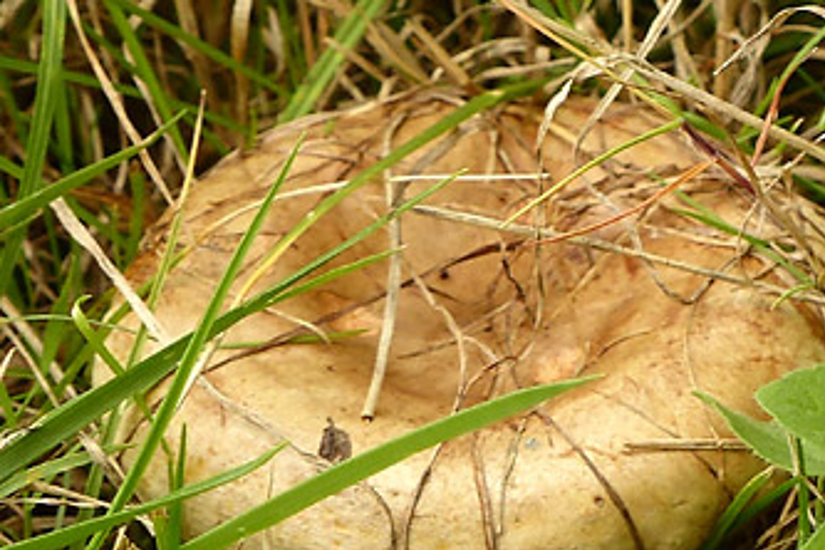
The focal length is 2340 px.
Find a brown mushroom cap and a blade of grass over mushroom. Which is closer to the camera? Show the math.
Brown mushroom cap: at (484, 345), depth ~ 40.8 cm
Blade of grass over mushroom: at (362, 469), depth ~ 31.9 cm
Comparison: 31.9 < 40.8
Closer: blade of grass over mushroom
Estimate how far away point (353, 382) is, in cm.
39.1
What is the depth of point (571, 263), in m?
0.423
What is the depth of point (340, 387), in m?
0.387
